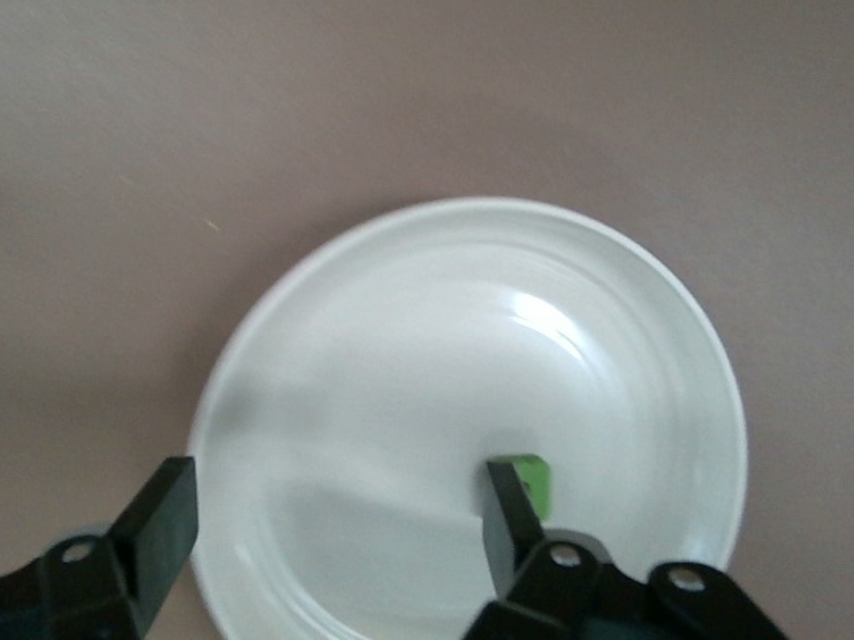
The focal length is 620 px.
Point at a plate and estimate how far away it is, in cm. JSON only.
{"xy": [396, 339], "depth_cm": 22.0}
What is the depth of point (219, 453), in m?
0.200
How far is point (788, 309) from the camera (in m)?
0.249
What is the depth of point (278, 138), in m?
0.219
